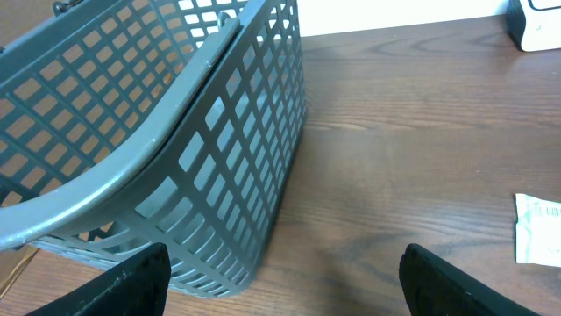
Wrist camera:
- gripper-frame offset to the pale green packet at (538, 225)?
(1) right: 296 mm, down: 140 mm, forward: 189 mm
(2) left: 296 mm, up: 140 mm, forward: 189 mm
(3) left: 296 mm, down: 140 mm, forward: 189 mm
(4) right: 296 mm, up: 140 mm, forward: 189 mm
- 1
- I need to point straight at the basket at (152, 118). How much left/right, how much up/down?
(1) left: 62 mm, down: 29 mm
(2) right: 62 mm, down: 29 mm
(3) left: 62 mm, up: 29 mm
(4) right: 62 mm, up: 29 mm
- 3
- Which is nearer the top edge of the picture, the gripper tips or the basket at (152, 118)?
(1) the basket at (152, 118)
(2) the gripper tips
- 1
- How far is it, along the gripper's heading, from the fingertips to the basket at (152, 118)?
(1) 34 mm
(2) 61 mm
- 2
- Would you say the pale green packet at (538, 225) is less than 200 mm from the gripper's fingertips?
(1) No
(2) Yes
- 1
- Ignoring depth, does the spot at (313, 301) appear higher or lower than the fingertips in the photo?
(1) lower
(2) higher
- 1
